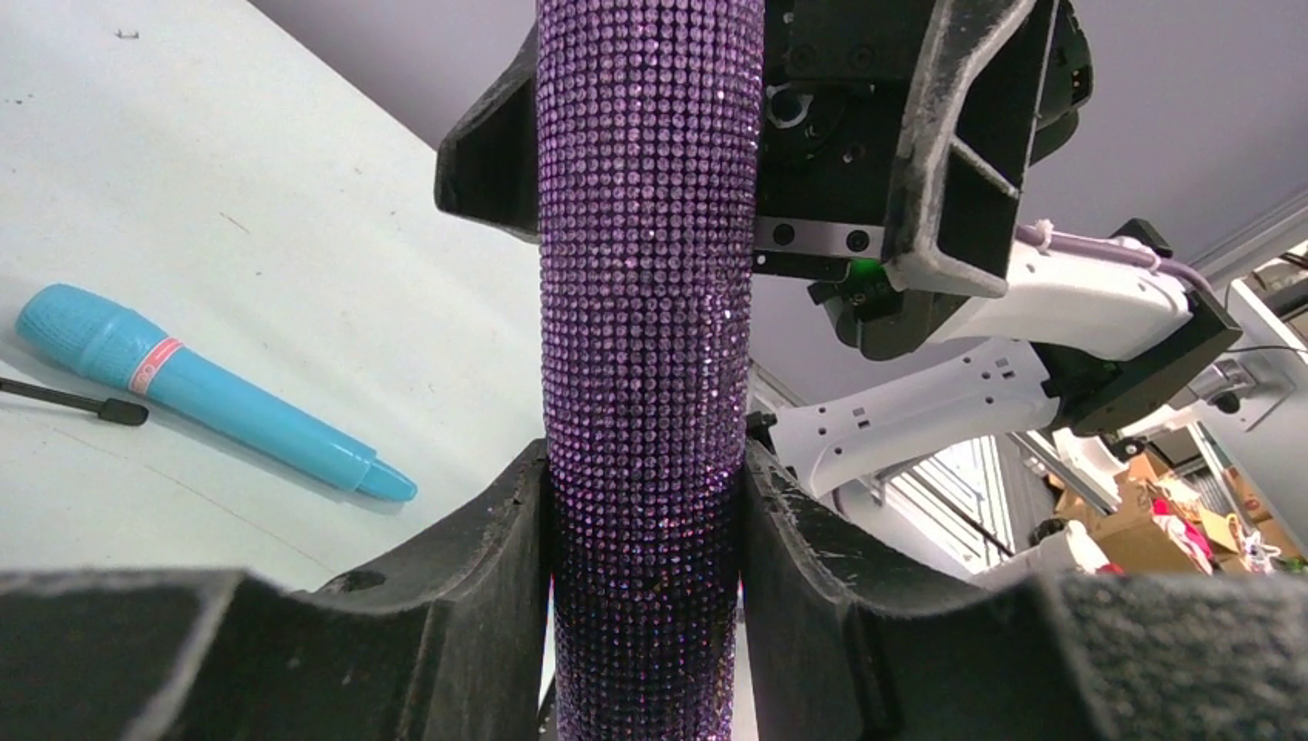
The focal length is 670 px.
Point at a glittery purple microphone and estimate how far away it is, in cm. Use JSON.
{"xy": [647, 76], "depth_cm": 10.0}
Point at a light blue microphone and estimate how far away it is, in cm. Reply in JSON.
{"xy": [97, 338], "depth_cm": 37.1}
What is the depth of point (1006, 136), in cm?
15.3
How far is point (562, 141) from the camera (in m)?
0.108
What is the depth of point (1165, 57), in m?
0.563
